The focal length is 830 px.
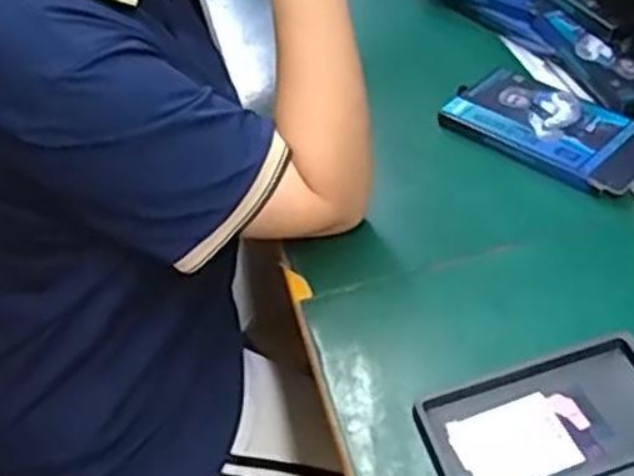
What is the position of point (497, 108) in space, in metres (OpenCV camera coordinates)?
(0.168, -0.121, 0.768)

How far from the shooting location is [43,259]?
2.340ft

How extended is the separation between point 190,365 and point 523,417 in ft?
1.25

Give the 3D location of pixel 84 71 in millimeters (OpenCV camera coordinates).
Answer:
(-149, -107, 532)

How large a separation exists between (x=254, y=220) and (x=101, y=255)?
152 mm

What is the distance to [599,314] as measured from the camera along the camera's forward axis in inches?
23.41

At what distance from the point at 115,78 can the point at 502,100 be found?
38.0 cm

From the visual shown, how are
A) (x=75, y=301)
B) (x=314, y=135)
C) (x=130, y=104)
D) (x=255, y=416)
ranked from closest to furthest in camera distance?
(x=130, y=104), (x=314, y=135), (x=75, y=301), (x=255, y=416)

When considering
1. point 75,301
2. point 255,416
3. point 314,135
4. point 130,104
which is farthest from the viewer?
point 255,416

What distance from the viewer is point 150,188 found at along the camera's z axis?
0.60 metres

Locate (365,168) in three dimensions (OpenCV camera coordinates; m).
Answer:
(0.038, -0.055, 0.645)

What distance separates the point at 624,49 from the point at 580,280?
287 mm

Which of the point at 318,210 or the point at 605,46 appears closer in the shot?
the point at 318,210

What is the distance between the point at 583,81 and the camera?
78.2cm

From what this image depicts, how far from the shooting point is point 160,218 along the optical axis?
61.7cm

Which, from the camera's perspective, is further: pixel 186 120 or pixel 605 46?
pixel 605 46

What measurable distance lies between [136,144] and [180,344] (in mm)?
279

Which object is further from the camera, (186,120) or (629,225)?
(629,225)

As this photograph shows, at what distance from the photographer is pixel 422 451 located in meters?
0.54

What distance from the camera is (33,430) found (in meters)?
0.79

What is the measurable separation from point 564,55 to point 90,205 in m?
0.48

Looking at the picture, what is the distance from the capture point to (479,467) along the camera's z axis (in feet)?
1.73

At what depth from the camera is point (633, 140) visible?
2.323ft
